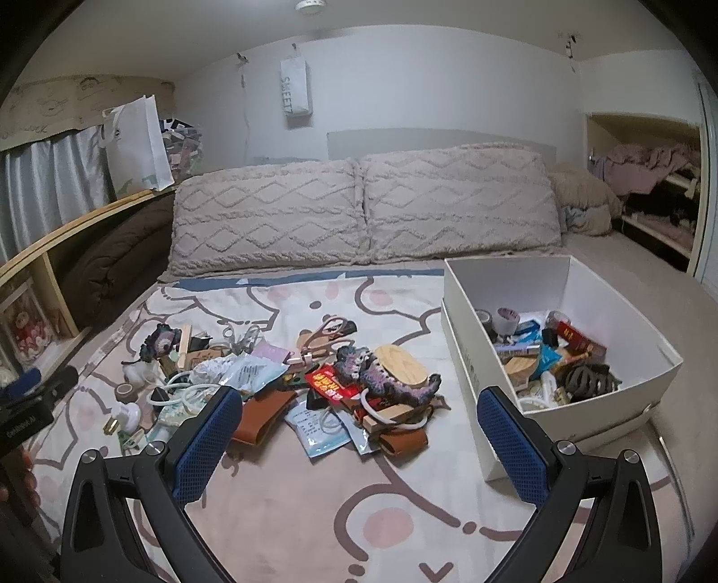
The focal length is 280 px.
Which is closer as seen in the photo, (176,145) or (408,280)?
(408,280)

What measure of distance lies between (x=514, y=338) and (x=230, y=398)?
0.389m

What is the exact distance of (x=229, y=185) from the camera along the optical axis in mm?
764

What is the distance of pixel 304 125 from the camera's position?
1.057 metres

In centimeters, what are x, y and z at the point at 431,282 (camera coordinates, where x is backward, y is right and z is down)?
(-54.3, 13.9, -5.2)

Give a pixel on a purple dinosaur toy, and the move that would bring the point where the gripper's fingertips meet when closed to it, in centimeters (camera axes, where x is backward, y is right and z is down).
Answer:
(382,375), offset (-21.3, 2.5, 4.7)

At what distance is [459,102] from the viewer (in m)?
0.956

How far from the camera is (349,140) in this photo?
43.06 inches

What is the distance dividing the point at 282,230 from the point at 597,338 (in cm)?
80.0

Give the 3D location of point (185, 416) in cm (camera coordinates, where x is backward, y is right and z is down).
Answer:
(-26.8, -21.4, 13.1)

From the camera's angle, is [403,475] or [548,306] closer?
[403,475]

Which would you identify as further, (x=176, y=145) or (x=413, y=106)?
(x=413, y=106)

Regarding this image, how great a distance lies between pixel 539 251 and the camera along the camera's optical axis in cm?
73.5

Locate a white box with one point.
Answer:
(646,404)

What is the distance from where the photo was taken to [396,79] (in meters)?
0.919

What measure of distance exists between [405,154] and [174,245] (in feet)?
2.692

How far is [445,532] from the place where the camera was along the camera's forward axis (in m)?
0.180

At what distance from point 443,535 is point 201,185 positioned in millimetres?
1051

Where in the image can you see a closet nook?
(651, 180)

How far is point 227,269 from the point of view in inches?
29.63
